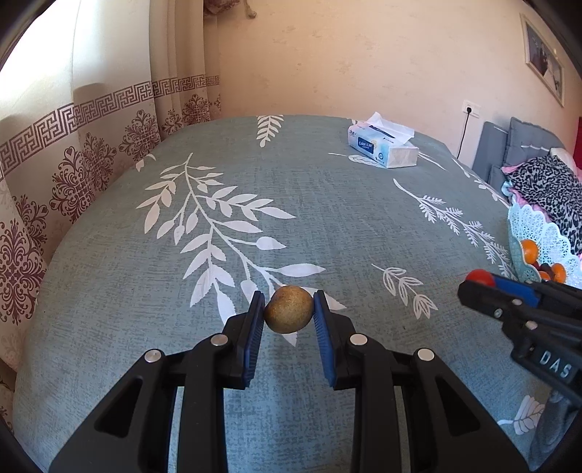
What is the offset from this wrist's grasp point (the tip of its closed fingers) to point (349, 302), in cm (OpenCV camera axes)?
(5.0, 1.6, 4.3)

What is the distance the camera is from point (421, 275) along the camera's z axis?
0.630 feet

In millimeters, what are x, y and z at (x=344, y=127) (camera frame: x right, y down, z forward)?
(135, -273, 480)

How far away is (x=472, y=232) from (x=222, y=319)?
33.2cm

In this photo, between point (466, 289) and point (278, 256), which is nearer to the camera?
point (466, 289)

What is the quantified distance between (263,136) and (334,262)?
351 millimetres

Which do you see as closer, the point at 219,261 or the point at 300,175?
the point at 219,261

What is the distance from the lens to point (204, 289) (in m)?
0.178

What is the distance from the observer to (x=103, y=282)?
6.44 inches

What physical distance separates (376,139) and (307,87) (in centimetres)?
80.9

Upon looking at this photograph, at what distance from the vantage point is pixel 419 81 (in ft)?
2.780

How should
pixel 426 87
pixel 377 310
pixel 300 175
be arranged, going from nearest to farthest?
1. pixel 377 310
2. pixel 300 175
3. pixel 426 87

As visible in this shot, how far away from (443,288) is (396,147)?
0.265m

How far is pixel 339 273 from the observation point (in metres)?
0.196

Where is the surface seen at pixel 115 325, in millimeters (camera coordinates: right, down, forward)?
(-146, 71, 137)

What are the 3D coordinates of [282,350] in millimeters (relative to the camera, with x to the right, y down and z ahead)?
(-4, 76, 142)

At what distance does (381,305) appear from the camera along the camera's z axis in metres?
0.170

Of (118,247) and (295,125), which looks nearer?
(118,247)

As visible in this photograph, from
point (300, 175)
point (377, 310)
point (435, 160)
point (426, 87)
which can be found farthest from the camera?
point (426, 87)

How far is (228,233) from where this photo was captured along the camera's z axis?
0.231 metres

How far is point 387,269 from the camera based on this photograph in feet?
0.651

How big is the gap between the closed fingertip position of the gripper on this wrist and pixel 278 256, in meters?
0.081

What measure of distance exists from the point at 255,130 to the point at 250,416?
0.503 metres

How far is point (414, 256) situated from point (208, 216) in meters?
0.234

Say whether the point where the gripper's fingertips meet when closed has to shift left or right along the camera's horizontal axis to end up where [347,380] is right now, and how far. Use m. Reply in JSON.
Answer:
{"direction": "right", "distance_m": 0.020}

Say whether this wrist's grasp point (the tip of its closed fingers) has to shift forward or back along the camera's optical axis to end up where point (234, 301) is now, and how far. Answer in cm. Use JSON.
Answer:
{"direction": "forward", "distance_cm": 4.0}

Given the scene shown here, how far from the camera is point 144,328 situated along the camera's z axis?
0.467 feet
